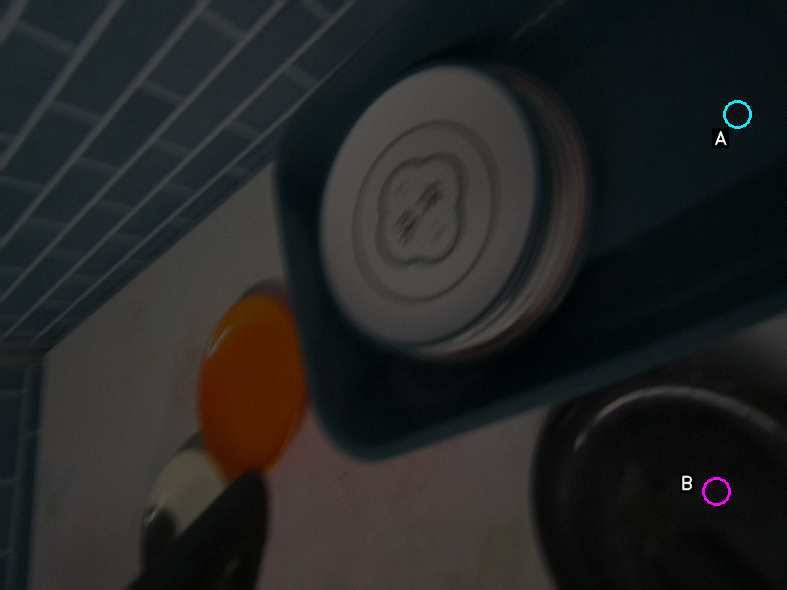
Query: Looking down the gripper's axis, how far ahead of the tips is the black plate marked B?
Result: About 7 centimeters.
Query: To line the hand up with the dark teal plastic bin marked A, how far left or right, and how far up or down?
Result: Right 17 centimeters, then up 4 centimeters.
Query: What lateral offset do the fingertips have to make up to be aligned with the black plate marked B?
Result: Right 14 centimeters.
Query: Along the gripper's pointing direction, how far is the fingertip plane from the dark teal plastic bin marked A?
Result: About 18 centimeters.
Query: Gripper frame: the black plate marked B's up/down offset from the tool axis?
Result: Down 11 centimeters.
